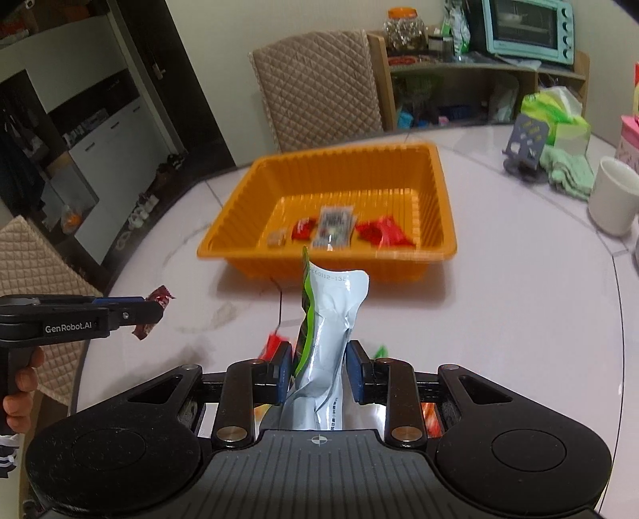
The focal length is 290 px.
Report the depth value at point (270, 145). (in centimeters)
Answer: I'd say 138.2 centimeters.
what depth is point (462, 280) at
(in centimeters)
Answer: Point (462, 280) sits about 29.8 centimeters away.
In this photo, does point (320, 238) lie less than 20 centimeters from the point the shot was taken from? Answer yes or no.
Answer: no
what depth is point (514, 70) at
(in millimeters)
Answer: It's about 762 millimeters away.
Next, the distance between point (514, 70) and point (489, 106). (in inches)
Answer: I'd say 9.7 inches.
